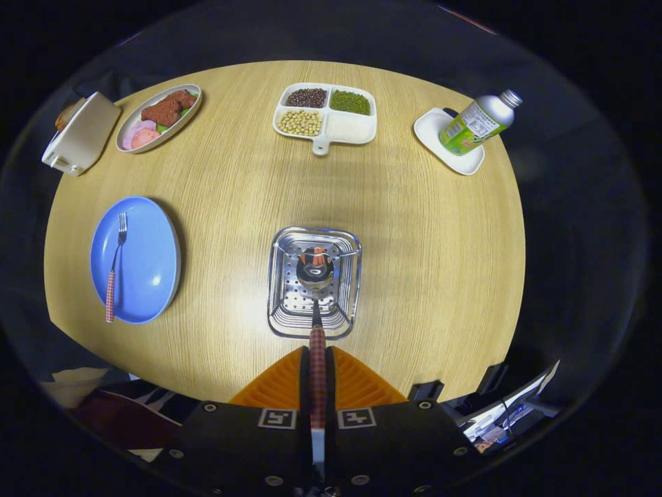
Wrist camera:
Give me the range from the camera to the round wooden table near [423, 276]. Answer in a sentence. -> The distance from the camera to the round wooden table near [423, 276] is 0.288 m.
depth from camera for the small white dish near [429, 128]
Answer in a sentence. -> The camera sees the small white dish near [429, 128] at a depth of 0.304 m.
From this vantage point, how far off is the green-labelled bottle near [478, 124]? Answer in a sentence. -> From the viewpoint of this photo, the green-labelled bottle near [478, 124] is 0.204 m away.
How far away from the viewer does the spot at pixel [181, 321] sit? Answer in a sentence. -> The distance from the camera to the spot at pixel [181, 321] is 0.248 m.
